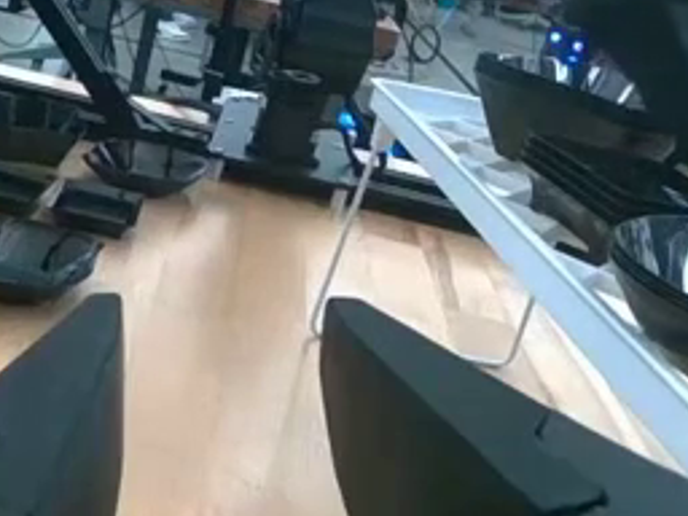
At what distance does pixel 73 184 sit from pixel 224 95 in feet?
0.85

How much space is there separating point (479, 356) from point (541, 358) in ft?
0.14

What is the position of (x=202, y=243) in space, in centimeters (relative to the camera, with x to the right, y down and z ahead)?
(-10.0, -1.0, 61.1)

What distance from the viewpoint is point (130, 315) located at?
48.8 centimetres

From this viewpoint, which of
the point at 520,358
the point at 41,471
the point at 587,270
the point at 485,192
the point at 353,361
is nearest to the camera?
the point at 41,471

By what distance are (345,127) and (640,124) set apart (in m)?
0.45

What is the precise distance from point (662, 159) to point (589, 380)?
9.80 inches

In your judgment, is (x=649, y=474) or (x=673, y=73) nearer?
(x=649, y=474)

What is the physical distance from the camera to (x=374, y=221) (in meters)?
0.75

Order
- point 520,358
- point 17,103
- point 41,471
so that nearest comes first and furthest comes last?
point 41,471
point 520,358
point 17,103

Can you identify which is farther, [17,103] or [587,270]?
[17,103]

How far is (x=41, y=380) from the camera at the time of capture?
7.7 cm

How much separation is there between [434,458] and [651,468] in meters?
0.02

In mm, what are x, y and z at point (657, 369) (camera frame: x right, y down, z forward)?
(74, 27, 239)

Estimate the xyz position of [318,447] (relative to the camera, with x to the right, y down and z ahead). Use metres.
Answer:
(-0.014, 0.090, 0.429)

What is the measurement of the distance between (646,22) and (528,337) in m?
0.29

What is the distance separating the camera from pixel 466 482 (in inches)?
2.89

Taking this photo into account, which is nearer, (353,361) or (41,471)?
(41,471)

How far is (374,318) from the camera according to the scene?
0.335 feet

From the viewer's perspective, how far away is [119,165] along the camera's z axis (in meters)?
0.67

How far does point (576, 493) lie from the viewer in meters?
0.07

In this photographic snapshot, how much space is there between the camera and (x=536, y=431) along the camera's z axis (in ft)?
0.25

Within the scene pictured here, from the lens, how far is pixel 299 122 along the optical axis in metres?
0.75
